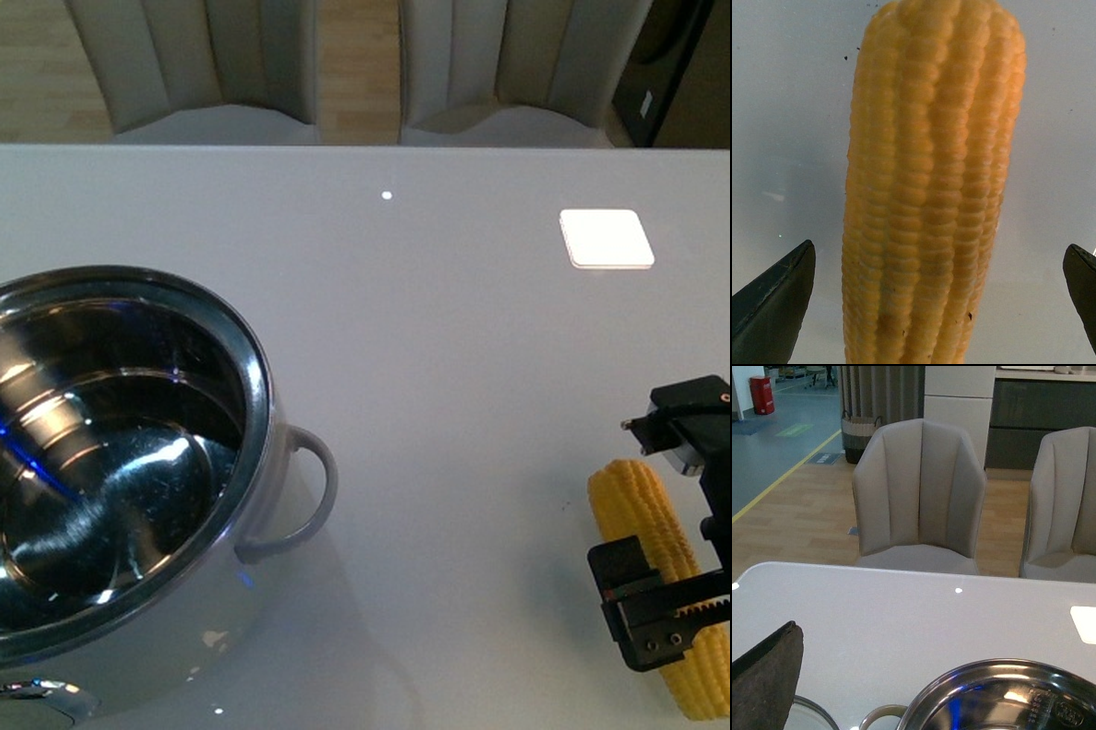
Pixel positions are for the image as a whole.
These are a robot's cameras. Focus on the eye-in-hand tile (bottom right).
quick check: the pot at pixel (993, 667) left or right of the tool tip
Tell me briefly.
Right for the pot at pixel (993, 667).

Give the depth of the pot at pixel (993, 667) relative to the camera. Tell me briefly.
38.0 cm, roughly.

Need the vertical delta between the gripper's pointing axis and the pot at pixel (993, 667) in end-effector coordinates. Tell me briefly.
Shift 21.7 cm down to line up.

